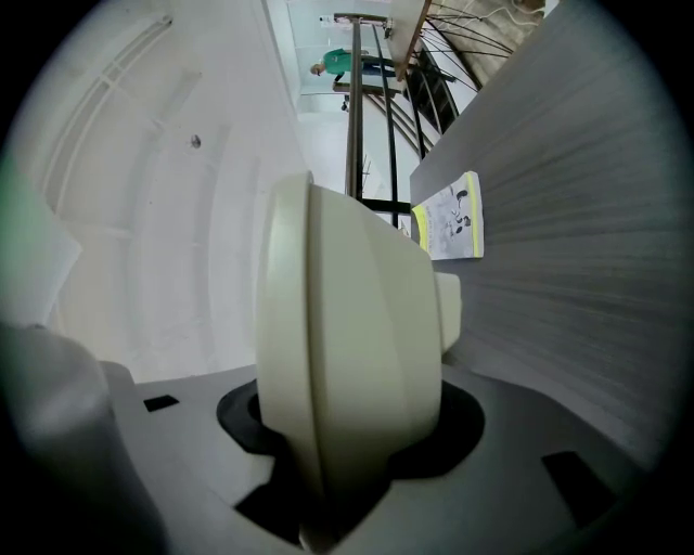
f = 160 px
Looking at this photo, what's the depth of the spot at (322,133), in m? About 3.41 m.
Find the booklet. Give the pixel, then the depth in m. (451,221), 0.36 m
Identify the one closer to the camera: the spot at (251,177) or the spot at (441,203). It's the spot at (441,203).
